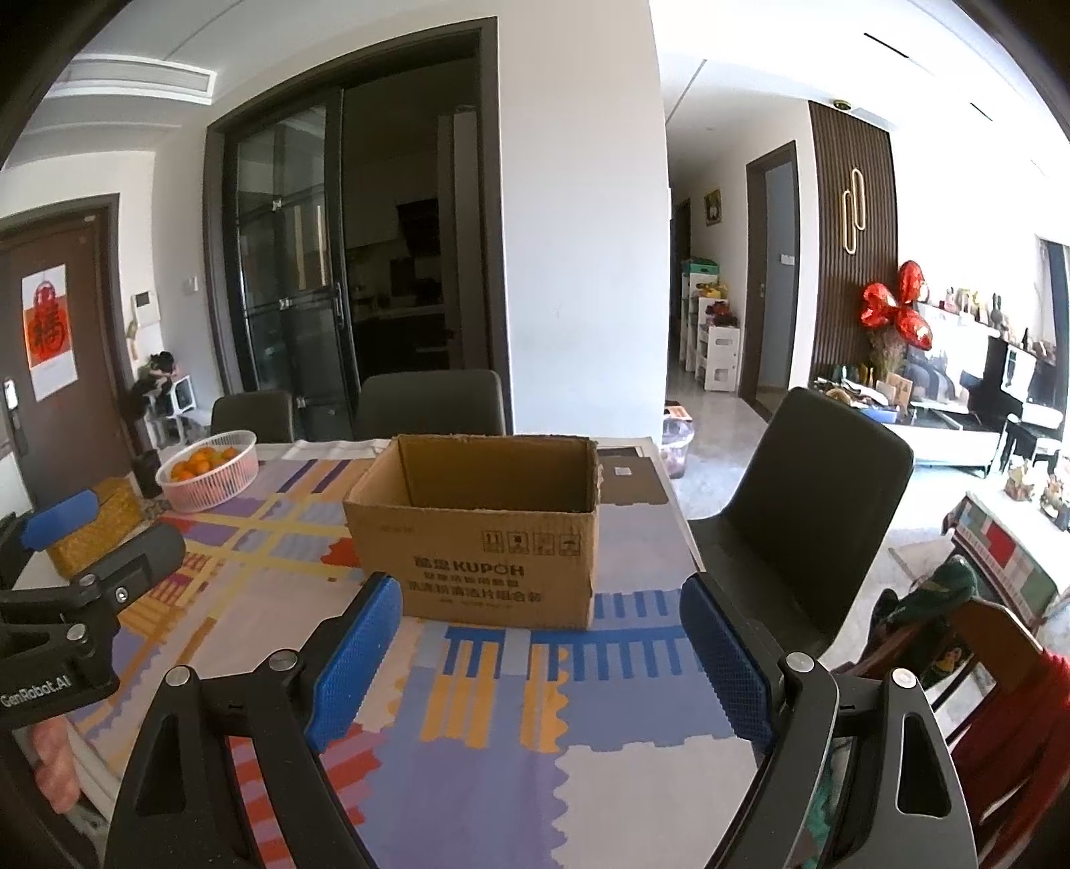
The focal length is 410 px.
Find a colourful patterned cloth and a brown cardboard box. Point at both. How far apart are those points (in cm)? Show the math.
Colourful patterned cloth: at (492, 747), depth ~ 27.8 cm
Brown cardboard box: at (485, 529), depth ~ 33.5 cm
Offset across the image ~ 17.8 cm
Depth offset = 33.5 - 27.8 = 5.7 cm
Straight-line distance = sqrt(offset across the image**2 + depth offset**2) = sqrt(17.8**2 + 5.7**2) = 18.7 cm
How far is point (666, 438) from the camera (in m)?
2.04
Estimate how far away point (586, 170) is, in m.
1.18
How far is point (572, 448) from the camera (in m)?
0.45
